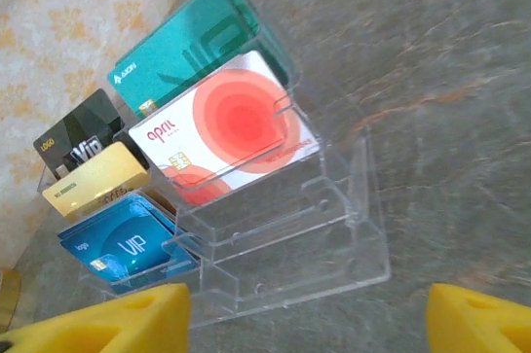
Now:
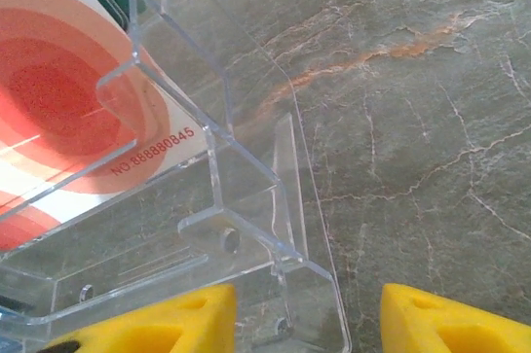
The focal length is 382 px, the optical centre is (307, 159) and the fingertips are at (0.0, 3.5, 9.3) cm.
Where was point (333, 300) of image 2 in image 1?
[382, 245]
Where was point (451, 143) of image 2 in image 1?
[469, 155]
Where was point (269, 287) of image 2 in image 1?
[344, 234]
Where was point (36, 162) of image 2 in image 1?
[228, 154]
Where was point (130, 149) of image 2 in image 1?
[278, 148]
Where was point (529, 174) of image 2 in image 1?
[513, 173]
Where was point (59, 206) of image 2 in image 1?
[233, 180]
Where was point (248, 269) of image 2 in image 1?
[333, 220]
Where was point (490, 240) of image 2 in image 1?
[486, 210]
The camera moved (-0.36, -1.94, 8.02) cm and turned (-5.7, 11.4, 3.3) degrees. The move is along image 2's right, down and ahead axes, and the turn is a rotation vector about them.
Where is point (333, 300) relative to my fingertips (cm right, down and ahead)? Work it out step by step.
Same point in image 1: (382, 245)
Lens distortion: small
Corrected for the turn = (382, 245) rotated by (5.7, -11.4, -3.3) degrees = (308, 202)
Disparity in y = 202 − 300 = -98 px
Pixels from centre = 202 − 159 = 43 px
Depth = (focal length × move down − pixels from centre × move ahead) ÷ disparity = (382 × (-1.94) − 43 × 8.02) ÷ (-98) = (-741.08 − 344.86) ÷ (-98) = -1085.94 ÷ (-98) = 11.1 cm
Right of the camera = (x − centre x) × depth ÷ focal length = (333 − 307) × 11.1 ÷ 382 = 0.8 cm
Down from the camera = (y − centre y) × depth ÷ focal length = (300 − 159) × 11.1 ÷ 382 = 4.1 cm
Offset = (right, down, depth) − fingertips = (0.8, 4.1, 11.1) − (0.0, 3.5, 9.3) = (0.8, 0.6, 1.8) cm
Would closing now pinch that exact spot? maybe
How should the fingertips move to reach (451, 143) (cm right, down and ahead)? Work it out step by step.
Same point in image 1: (469, 155)
Lens distortion: small
Corrected for the turn = (469, 155) rotated by (5.7, -11.4, -3.3) degrees = (385, 111)
Disparity in x = 385 − 451 = -66 px
Pixels from centre = 385 − 307 = 78 px
Depth = (focal length × move right − pixels from centre × move ahead) ÷ disparity = (382 × (-0.36) − 78 × 8.02) ÷ (-66) = (-137.52 − 625.56) ÷ (-66) = -763.08 ÷ (-66) = 11.6 cm
Right of the camera = (x − centre x) × depth ÷ focal length = (451 − 307) × 11.6 ÷ 382 = 4.4 cm
Down from the camera = (y − centre y) × depth ÷ focal length = (143 − 159) × 11.6 ÷ 382 = -0.5 cm
Offset = (right, down, depth) − fingertips = (4.4, -0.5, 11.6) − (0.0, 3.5, 9.3) = (4.4, -4.0, 2.3) cm
Would closing now pinch that exact spot? no
